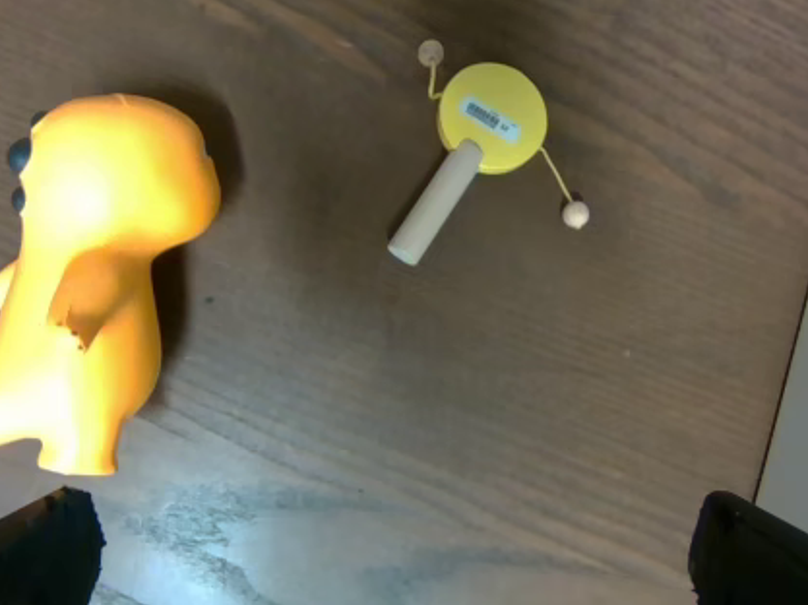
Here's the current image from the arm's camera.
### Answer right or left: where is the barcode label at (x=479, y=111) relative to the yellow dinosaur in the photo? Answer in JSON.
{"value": "right"}

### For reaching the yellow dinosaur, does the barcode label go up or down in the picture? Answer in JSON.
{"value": "down"}

